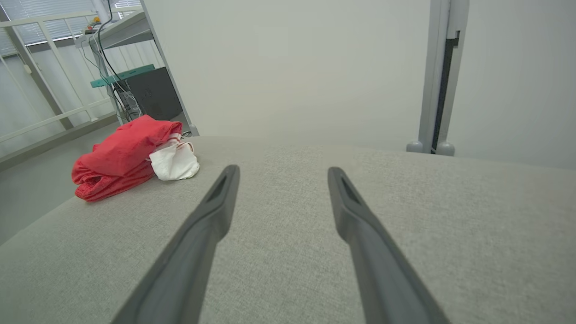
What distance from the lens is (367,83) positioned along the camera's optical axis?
59.1 cm

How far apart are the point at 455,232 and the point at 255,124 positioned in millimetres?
772

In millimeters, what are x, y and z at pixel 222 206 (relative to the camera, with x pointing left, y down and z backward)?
(24, 16, -81)

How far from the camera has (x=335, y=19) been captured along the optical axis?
55.3 centimetres

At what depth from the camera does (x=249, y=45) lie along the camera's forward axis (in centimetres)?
71.7

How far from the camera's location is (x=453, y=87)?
0.503 metres

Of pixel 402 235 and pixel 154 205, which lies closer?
pixel 402 235

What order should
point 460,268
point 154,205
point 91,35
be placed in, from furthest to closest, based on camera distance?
point 91,35 > point 154,205 > point 460,268

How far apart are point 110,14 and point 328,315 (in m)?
1.829

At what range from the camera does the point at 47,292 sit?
0.240 meters

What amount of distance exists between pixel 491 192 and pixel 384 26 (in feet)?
1.429

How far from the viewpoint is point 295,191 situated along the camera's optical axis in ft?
0.975

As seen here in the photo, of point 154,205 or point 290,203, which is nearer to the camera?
point 290,203

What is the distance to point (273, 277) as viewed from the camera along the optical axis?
0.652 ft

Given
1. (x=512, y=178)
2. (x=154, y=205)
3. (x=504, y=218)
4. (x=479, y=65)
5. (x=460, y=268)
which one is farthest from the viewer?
(x=479, y=65)

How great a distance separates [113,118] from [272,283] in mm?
3101

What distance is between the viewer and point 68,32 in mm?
2154

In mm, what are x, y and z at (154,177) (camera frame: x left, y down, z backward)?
(250, 28, -418)

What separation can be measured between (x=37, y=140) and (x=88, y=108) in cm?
57.7

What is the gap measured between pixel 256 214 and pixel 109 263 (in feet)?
0.588

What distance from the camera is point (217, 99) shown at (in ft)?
3.046

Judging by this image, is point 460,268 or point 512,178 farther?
point 512,178

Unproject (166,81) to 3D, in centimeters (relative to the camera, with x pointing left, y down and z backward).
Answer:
(112.7, -74.9, -206.4)
